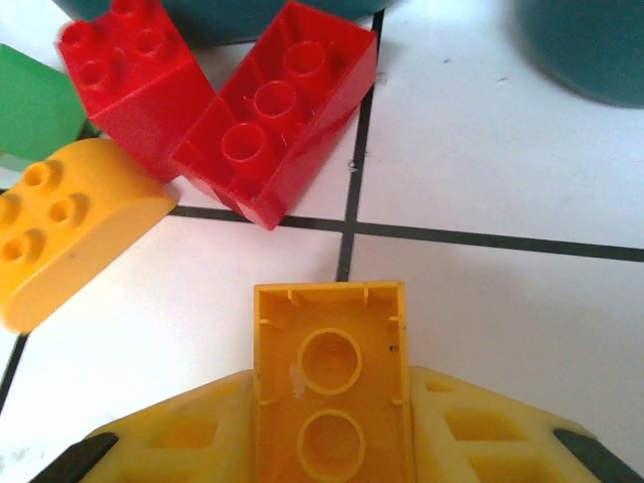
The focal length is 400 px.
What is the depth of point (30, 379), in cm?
12.2
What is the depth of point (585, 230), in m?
0.113
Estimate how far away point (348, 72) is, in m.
0.111
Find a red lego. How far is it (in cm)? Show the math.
Pixel: (144, 90)
Edge pixels: (91, 119), (194, 58)
Size in the image = sqrt((194 - 91)^2 + (119 - 58)^2) = 120 px
True size: about 3.1 cm
Depth = focal length * true size / size in the image = 400 * 3.1 / 120 = 10.3 cm
